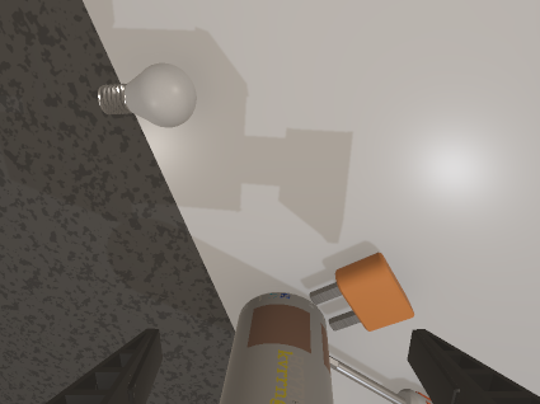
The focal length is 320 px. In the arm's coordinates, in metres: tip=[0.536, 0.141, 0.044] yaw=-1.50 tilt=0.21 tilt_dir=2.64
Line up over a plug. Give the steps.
Plug: pixel (366, 295)
Where the gripper would land: (289, 256)
Gap right in the picture ~ 0.038 m
Gap up in the picture ~ -0.009 m
Picture right, in the arm's axes = (cos(yaw), sin(yaw)) = (cos(-1.50), sin(-1.50)) = (0.071, -0.997)
Picture up, in the arm's axes = (-sin(yaw), cos(yaw)) = (0.997, 0.071)
Move = gap right * picture right + gap up * picture up = 0.038 * (0.071, -0.997) + (-0.009) * (0.997, 0.071) = (-0.006, -0.039) m
New position = tip + move = (0.536, 0.141) + (-0.006, -0.039) = (0.530, 0.102) m
Distance to move = sqrt((-0.006)**2 + (-0.039)**2) = 0.039 m
Already lined up (within 0.02 m)? 0.039 >= 0.02, so no
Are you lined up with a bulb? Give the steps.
Bulb: pixel (153, 95)
Where the gripper would land: (289, 256)
Gap right in the picture ~ -0.053 m
Gap up in the picture ~ 0.086 m
Picture right, in the arm's axes = (cos(yaw), sin(yaw)) = (cos(-1.50), sin(-1.50)) = (0.071, -0.997)
Picture up, in the arm's axes = (-sin(yaw), cos(yaw)) = (0.997, 0.071)
Move = gap right * picture right + gap up * picture up = -0.053 * (0.071, -0.997) + 0.086 * (0.997, 0.071) = (0.082, 0.059) m
New position = tip + move = (0.536, 0.141) + (0.082, 0.059) = (0.618, 0.200) m
Distance to move = sqrt(0.082**2 + 0.059**2) = 0.101 m
Lined up (within 0.02 m)? 0.101 >= 0.02, so no
